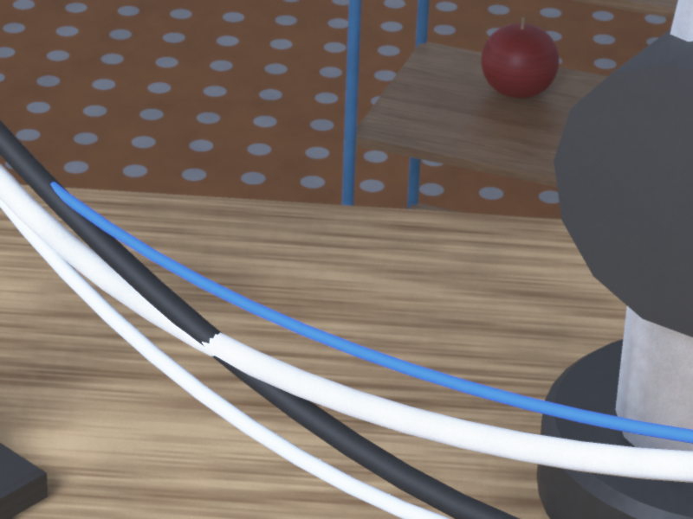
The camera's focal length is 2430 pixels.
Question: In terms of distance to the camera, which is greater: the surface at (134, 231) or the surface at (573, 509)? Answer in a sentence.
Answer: Between the surface at (134, 231) and the surface at (573, 509), the greater distance from the camera belongs to the surface at (134, 231).

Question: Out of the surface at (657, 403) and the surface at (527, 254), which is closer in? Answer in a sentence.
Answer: Between the surface at (657, 403) and the surface at (527, 254), the lens is nearest to the surface at (657, 403).

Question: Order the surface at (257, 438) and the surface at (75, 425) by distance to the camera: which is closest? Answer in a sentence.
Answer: Between the surface at (75, 425) and the surface at (257, 438), the nearer to the camera turns out to be the surface at (257, 438).

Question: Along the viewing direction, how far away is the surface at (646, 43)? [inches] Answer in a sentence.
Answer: From the viewpoint of this photo, the surface at (646, 43) is 104.6 inches away.

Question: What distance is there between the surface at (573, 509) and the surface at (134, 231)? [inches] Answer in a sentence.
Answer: The Euclidean distance from the surface at (573, 509) to the surface at (134, 231) measures 10.7 inches.

